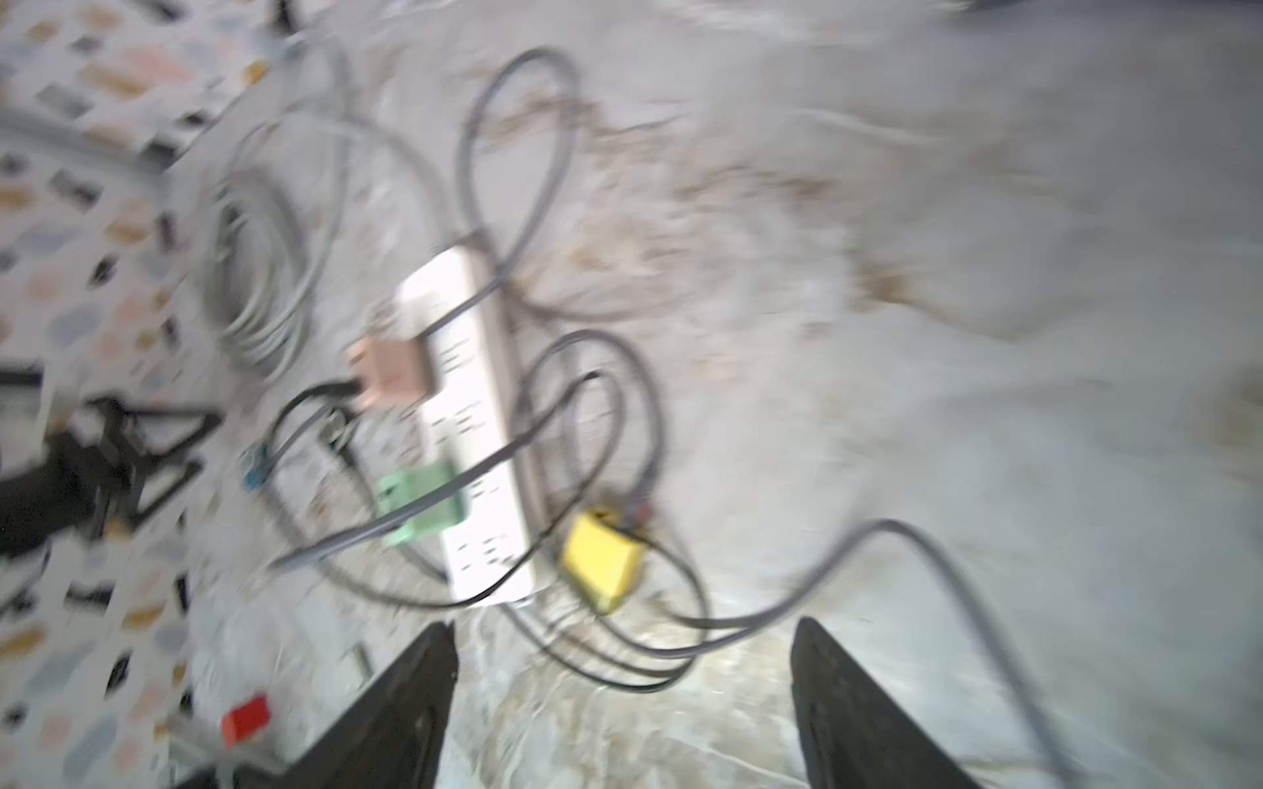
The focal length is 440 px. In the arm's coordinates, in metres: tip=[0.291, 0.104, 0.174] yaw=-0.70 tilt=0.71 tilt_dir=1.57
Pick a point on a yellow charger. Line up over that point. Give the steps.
Yellow charger: pixel (602, 554)
Going straight down, the gripper lands at: (772, 512)
Error right in the image ~ -0.088 m
Error up in the image ~ -0.026 m
Image right, in the arm's axes = (cos(yaw), sin(yaw)) = (cos(-0.70), sin(-0.70)) = (0.765, -0.644)
Image up, in the arm's axes = (-sin(yaw), cos(yaw)) = (0.644, 0.765)
Move = error right * image right + error up * image up = -0.088 * (0.765, -0.644) + (-0.026) * (0.644, 0.765) = (-0.084, 0.037) m
New position = tip + move = (0.291, 0.104) + (-0.084, 0.037) = (0.207, 0.141) m
Distance to move = sqrt((-0.084)**2 + 0.037**2) = 0.092 m
Lined up to begin with (within 0.02 m)? 0.092 >= 0.02, so no
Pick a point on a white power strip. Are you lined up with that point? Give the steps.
White power strip: pixel (462, 417)
Going straight down, the gripper lands at: (772, 512)
Error right in the image ~ -0.200 m
Error up in the image ~ 0.046 m
Image right, in the arm's axes = (cos(yaw), sin(yaw)) = (cos(-0.70), sin(-0.70)) = (0.765, -0.644)
Image up, in the arm's axes = (-sin(yaw), cos(yaw)) = (0.644, 0.765)
Move = error right * image right + error up * image up = -0.200 * (0.765, -0.644) + 0.046 * (0.644, 0.765) = (-0.123, 0.164) m
New position = tip + move = (0.291, 0.104) + (-0.123, 0.164) = (0.168, 0.268) m
Distance to move = sqrt((-0.123)**2 + 0.164**2) = 0.205 m
Lined up (within 0.02 m)? 0.205 >= 0.02, so no
